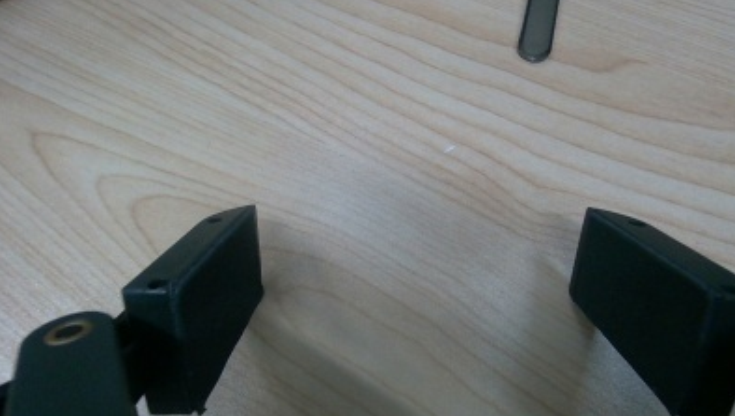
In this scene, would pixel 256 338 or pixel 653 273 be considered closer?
pixel 653 273

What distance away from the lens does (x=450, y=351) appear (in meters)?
0.097

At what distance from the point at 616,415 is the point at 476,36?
0.125 meters

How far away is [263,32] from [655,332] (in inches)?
5.84

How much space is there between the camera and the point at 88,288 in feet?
0.349

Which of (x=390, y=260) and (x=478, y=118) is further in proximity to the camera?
(x=478, y=118)

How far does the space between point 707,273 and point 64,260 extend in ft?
0.468

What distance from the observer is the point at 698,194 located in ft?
0.374

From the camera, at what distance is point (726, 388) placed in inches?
2.35

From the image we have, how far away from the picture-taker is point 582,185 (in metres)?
0.116

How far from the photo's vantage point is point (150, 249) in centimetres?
11.1

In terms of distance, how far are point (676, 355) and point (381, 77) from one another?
4.37 inches

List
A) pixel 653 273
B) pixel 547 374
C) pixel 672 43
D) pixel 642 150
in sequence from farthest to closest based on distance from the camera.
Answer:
pixel 672 43 > pixel 642 150 > pixel 547 374 > pixel 653 273

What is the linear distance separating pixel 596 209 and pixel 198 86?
0.126m

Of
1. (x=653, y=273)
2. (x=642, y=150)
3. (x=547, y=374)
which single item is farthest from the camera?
(x=642, y=150)

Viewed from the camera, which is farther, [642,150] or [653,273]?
[642,150]

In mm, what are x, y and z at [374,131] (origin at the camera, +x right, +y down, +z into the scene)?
(2, -24, 128)

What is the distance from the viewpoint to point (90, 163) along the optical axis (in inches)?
4.91

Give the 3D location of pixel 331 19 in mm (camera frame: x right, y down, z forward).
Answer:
(-14, -71, 153)

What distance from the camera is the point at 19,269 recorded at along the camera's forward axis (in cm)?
10.9

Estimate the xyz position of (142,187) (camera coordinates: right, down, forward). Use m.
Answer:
(-0.066, -0.006, 0.120)

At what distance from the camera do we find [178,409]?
64 mm

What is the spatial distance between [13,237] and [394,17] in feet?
0.459
